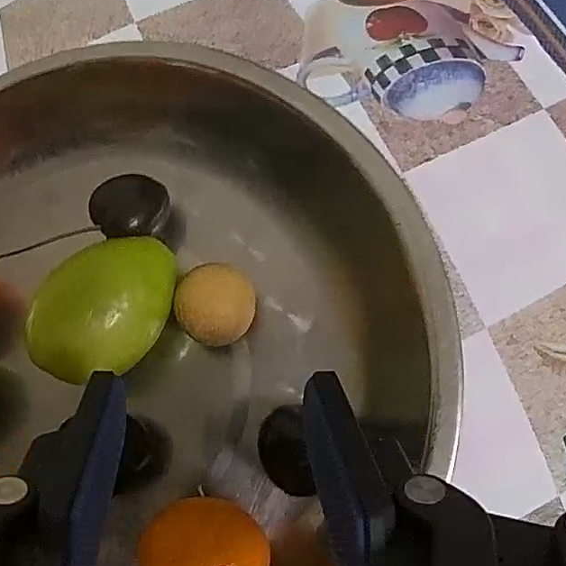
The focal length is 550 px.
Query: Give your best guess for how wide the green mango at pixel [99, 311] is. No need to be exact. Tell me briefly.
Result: Close to 0.04 m.
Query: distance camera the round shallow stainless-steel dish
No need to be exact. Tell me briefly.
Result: Roughly 0.19 m.
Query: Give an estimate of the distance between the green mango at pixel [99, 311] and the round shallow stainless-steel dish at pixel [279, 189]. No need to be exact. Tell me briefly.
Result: 0.07 m
